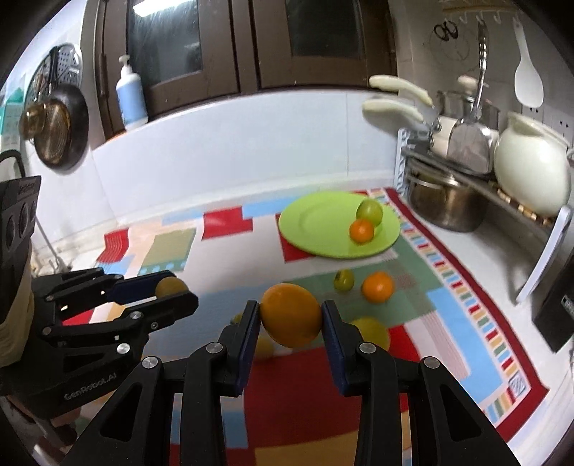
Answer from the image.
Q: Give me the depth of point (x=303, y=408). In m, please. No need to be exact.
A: 0.17
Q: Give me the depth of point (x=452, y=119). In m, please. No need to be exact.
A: 0.28
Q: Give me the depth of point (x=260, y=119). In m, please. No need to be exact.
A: 0.39
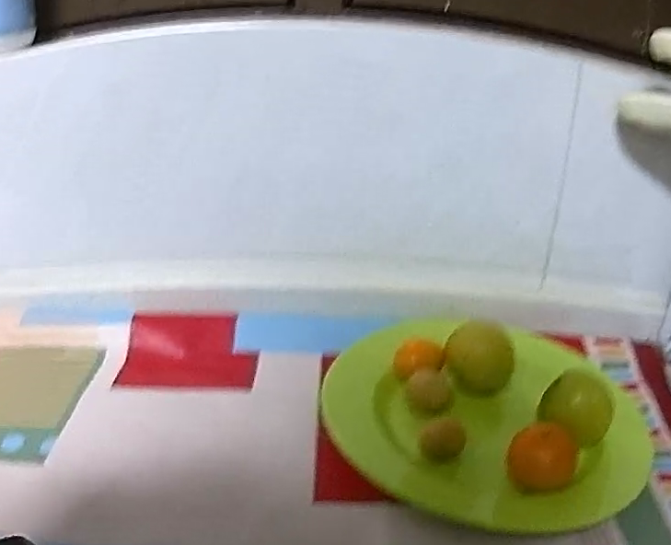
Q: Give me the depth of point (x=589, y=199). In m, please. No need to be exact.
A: 0.44
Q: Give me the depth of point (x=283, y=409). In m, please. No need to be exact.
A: 0.37
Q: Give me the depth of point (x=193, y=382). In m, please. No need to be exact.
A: 0.39
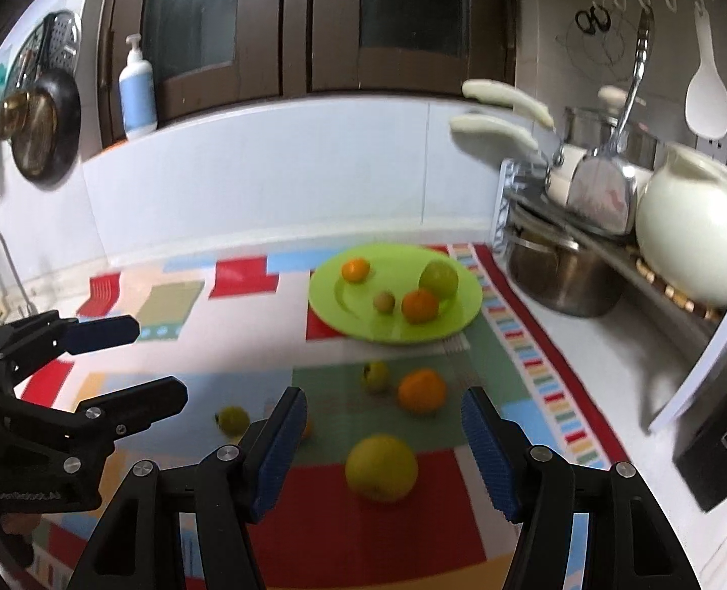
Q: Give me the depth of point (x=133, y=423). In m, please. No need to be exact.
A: 0.09
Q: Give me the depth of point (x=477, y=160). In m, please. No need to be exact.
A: 0.45
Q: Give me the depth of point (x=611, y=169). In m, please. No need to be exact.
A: 0.24
